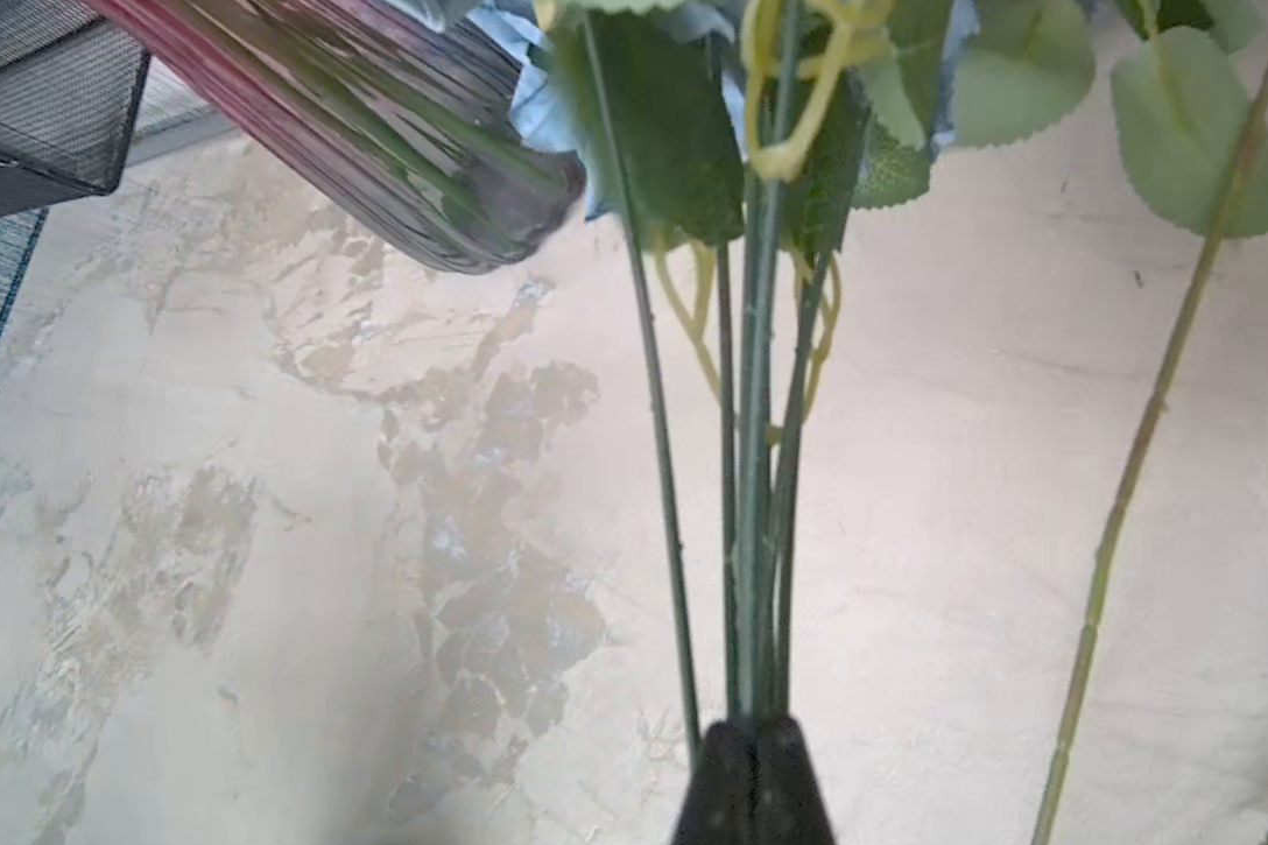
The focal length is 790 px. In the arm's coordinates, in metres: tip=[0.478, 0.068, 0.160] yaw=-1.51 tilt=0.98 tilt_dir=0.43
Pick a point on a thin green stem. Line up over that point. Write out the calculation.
Thin green stem: pixel (1147, 425)
Going straight down, the gripper lands at: (1006, 745)
Error right in the image: about 0.048 m
Error up in the image: about 0.074 m
Image right, in the arm's axes = (cos(yaw), sin(yaw)) = (cos(-1.51), sin(-1.51)) = (0.061, -0.998)
Image up, in the arm's axes = (-sin(yaw), cos(yaw)) = (0.998, 0.061)
Move = error right * image right + error up * image up = 0.048 * (0.061, -0.998) + 0.074 * (0.998, 0.061) = (0.077, -0.043) m
New position = tip + move = (0.478, 0.068) + (0.077, -0.043) = (0.555, 0.025) m
Distance to move = sqrt(0.077^2 + (-0.043)^2) = 0.088 m
Already lined up (within 0.02 m)? 0.088 >= 0.02, so no
